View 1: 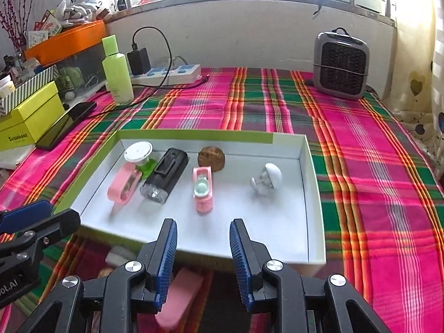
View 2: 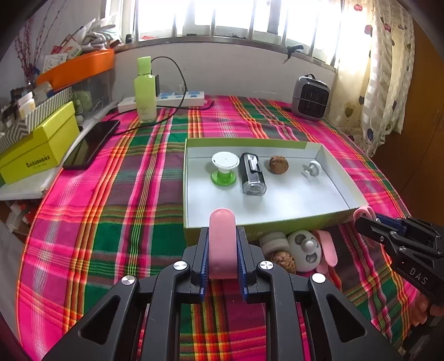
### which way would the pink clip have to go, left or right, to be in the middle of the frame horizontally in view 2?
Left

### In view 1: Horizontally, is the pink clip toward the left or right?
Left

